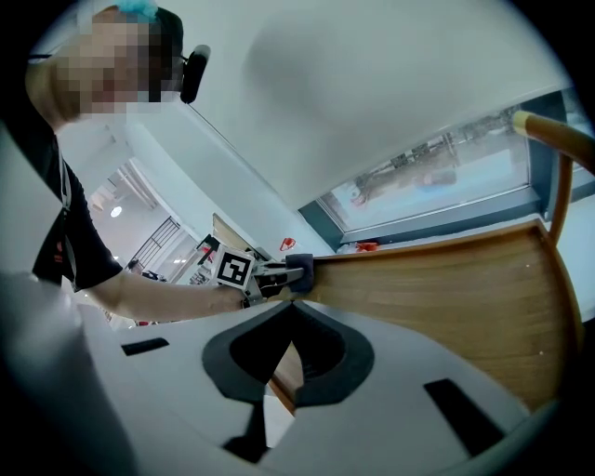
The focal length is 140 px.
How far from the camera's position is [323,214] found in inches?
28.51

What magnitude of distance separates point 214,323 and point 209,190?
542 millimetres

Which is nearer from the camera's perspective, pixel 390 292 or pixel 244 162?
pixel 390 292

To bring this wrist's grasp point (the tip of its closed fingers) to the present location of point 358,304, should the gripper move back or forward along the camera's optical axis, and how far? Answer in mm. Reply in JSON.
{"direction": "forward", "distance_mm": 103}

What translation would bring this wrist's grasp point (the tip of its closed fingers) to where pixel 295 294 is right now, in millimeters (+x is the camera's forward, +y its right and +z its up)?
(245, 5, -106)

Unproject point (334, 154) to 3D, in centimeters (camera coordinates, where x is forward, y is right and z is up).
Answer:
(33.8, 10.2, 21.0)

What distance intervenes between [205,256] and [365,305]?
71.6cm

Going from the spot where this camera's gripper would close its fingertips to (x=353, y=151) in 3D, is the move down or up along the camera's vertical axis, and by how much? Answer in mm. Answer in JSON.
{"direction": "up", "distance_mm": 257}

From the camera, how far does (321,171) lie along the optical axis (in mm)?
400

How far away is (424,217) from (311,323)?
2.037 ft

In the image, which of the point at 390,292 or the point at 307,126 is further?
the point at 307,126

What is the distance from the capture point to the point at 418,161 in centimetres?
56.3

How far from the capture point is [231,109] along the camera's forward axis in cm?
36.9

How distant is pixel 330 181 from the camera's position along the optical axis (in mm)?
409

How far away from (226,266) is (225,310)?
0.099 metres

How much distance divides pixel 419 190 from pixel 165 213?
8141mm

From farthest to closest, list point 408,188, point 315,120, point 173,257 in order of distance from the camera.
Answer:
point 173,257 → point 408,188 → point 315,120

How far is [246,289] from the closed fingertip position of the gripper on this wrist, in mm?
172

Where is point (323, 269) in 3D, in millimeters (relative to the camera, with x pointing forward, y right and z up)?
(343, 71, -89)

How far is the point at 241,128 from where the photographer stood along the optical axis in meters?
0.421

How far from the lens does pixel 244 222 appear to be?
526mm

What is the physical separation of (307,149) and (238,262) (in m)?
0.350

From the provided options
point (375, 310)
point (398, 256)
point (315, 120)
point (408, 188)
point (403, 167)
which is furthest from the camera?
point (403, 167)

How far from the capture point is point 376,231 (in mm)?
602

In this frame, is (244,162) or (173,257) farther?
(173,257)

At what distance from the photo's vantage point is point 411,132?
19.8 centimetres

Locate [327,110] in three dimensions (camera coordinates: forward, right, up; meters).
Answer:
(0.259, 0.074, 0.287)
